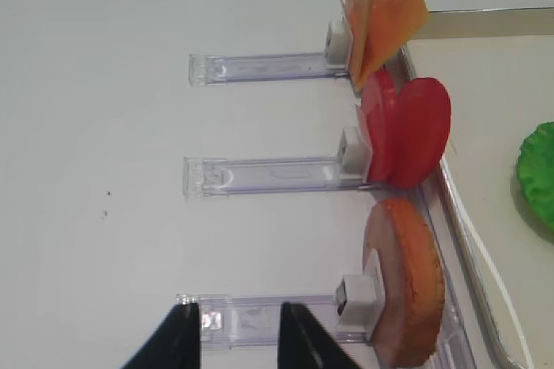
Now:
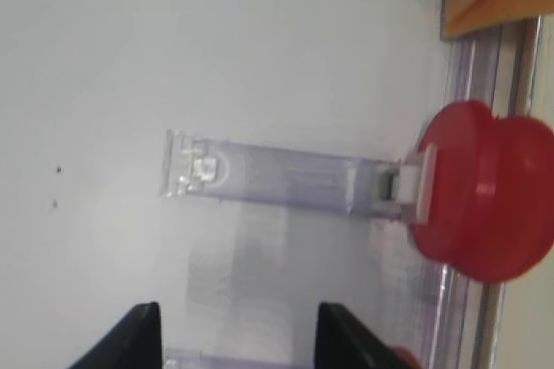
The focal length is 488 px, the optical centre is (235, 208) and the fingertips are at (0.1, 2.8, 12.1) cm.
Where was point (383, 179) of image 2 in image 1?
[340, 152]
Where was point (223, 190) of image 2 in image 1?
[229, 188]
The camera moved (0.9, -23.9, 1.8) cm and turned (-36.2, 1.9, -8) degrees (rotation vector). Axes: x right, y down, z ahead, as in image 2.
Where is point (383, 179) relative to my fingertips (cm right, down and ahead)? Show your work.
Match in image 1: (340, 152)
Lens distortion: small
Without the rotation = (340, 152) rotated by (36.2, -1.9, 8) degrees = (391, -216)
Parallax in y = -216 − 179 = -395 px
Pixels from centre = -216 − 208 = -424 px
Depth = (focal length × move down − pixels from centre × move ahead) ÷ parallax = (488 × (-23.9) − (-424) × 1.8) ÷ (-395) = (-11663.2 − (-763.2)) ÷ (-395) = -10900 ÷ (-395) = 27.6 cm
Right of the camera = (x − centre x) × depth ÷ focal length = (383 − 235) × 27.6 ÷ 488 = 8.4 cm
Down from the camera = (y − centre y) × depth ÷ focal length = (179 − 208) × 27.6 ÷ 488 = -1.6 cm
Offset = (right, down, depth) − fingertips = (8.4, -1.6, 27.6) − (0.1, 2.8, 12.1) = (8.3, -4.4, 15.5) cm
Between the fingers? no
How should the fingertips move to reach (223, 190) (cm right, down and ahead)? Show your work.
Match in image 1: (229, 188)
Lens distortion: small
Without the rotation = (229, 188) rotated by (36.2, -1.9, 8) degrees = (238, -182)
Parallax in y = -182 − 190 = -372 px
Pixels from centre = -182 − 208 = -390 px
Depth = (focal length × move down − pixels from centre × move ahead) ÷ parallax = (488 × (-23.9) − (-390) × 1.8) ÷ (-372) = (-11663.2 − (-702)) ÷ (-372) = -10961.2 ÷ (-372) = 29.5 cm
Right of the camera = (x − centre x) × depth ÷ focal length = (223 − 235) × 29.5 ÷ 488 = -0.7 cm
Down from the camera = (y − centre y) × depth ÷ focal length = (190 − 208) × 29.5 ÷ 488 = -1.1 cm
Offset = (right, down, depth) − fingertips = (-0.7, -1.1, 29.5) − (0.1, 2.8, 12.1) = (-0.8, -3.9, 17.4) cm
Between the fingers? no
